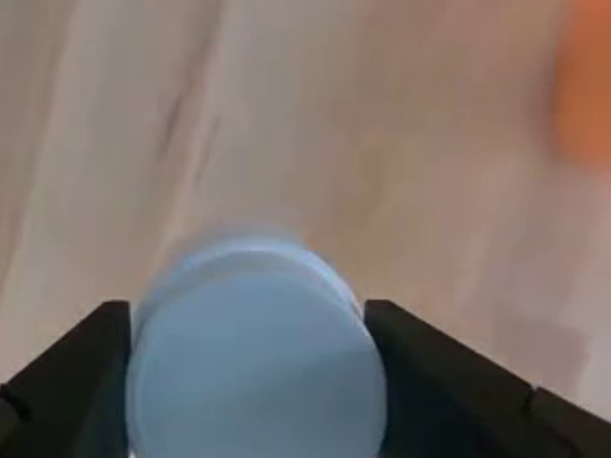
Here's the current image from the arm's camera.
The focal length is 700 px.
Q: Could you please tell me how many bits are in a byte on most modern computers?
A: Eight bits
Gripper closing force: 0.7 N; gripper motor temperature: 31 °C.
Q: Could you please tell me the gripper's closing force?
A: 0.7 N
Q: Could you estimate how far pixel (x=337, y=200) is from the camera?
A: Pixel (x=337, y=200) lies at roughly 21.6 centimetres from the camera.
Q: Give the depth of the held pill bottle at (x=256, y=373) relative to the camera.
A: The range from the camera to the held pill bottle at (x=256, y=373) is 9.4 centimetres.
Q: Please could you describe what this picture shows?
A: A dark two-fingered gripper holds an object with a pale, round top above a light wooden-looking surface, with part of a blurry orange object at the upper right.
Q: How far is pixel (x=459, y=426) from where the picture was taken?
A: Measured from the camera, pixel (x=459, y=426) is 7.5 centimetres away.
Q: How far away does pixel (x=121, y=131) sit from the point where this was shot?
A: Pixel (x=121, y=131) sits 20.7 centimetres from the camera.
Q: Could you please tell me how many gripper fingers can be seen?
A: Two gripper fingers can be seen.
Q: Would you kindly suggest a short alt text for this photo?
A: Gripper holding a pale round-topped object
